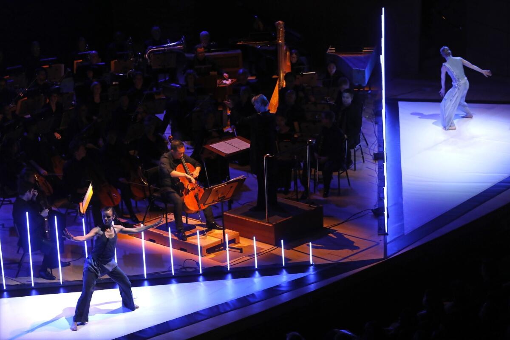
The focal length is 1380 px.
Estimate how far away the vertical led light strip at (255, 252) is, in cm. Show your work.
Edge pixels: (254, 236), (256, 268)
True size ≈ 32.6 cm
Apparent size = √((256 - 254)² + (268 - 236)²) = 32 px
Distance = focal length · true size / apparent size = 1380 · 32.6 / 32 = 1405.9 cm
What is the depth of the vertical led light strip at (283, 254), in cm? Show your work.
Edge pixels: (282, 239), (283, 266)
True size ≈ 27.7 cm
Apparent size = √((283 - 282)² + (266 - 239)²) = 27 px
Distance = focal length · true size / apparent size = 1380 · 27.7 / 27 = 1415.8 cm
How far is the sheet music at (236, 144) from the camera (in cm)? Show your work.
Edge pixels: (224, 141), (250, 146)
True size ≈ 29.1 cm
Apparent size = √((250 - 224)² + (146 - 141)²) = 26 px
Distance = focal length · true size / apparent size = 1380 · 29.1 / 26 = 1544.5 cm
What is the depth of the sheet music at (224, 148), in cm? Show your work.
Edge pixels: (209, 145), (238, 149)
True size ≈ 32.2 cm
Apparent size = √((238 - 209)² + (149 - 145)²) = 29 px
Distance = focal length · true size / apparent size = 1380 · 32.2 / 29 = 1532.3 cm
